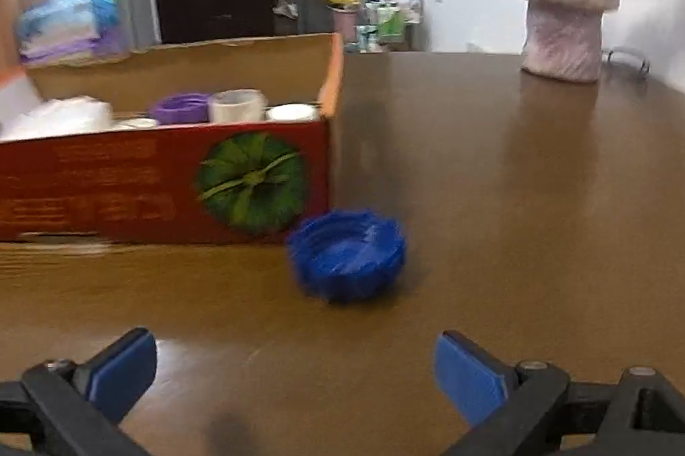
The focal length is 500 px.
toward the purple lid, the camera-relative depth direction for the blue cap located at column 348, row 252: farther
The vertical direction in the picture that takes the purple lid to the blue cap located at column 348, row 252 is down.
The side of the image the purple lid must move toward to reach the blue cap located at column 348, row 252 is the right.
